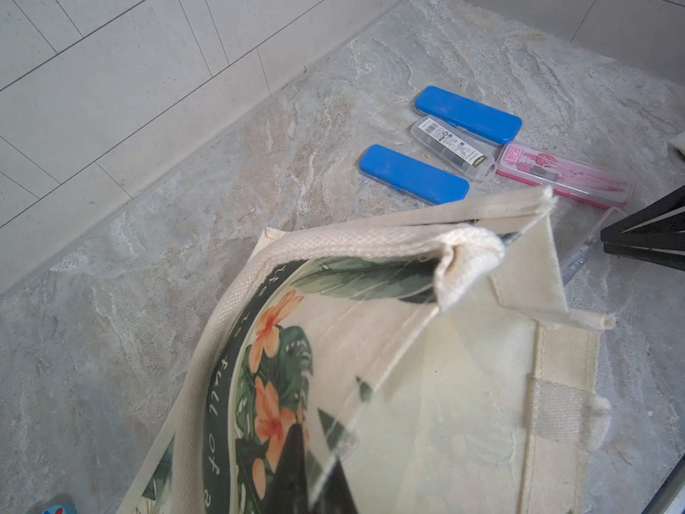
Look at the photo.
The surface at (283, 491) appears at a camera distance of 6.2 centimetres.
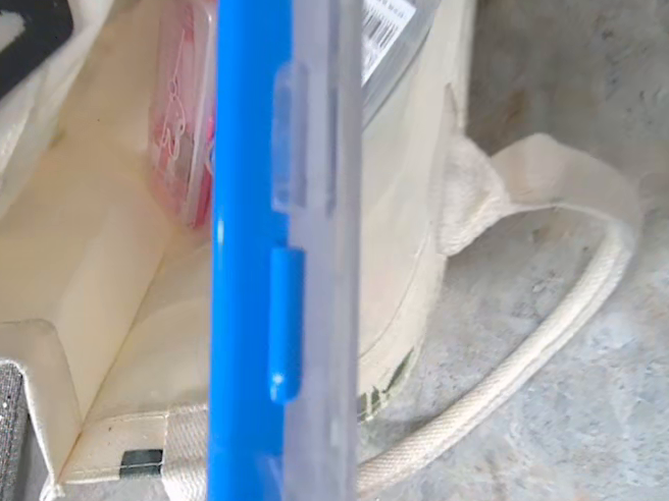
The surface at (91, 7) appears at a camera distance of 23.2 centimetres.
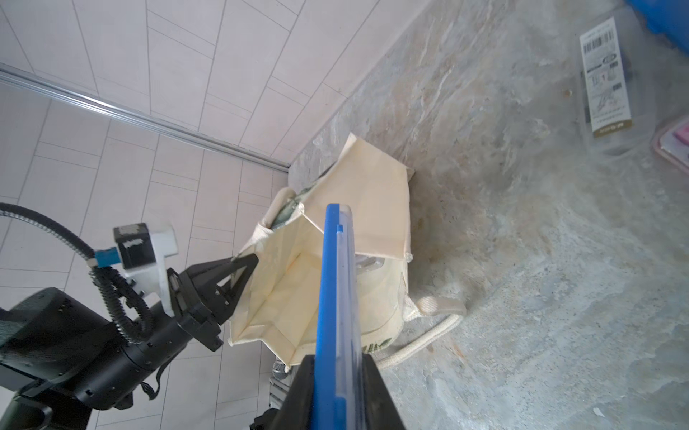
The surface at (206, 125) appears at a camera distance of 78.7 centimetres.
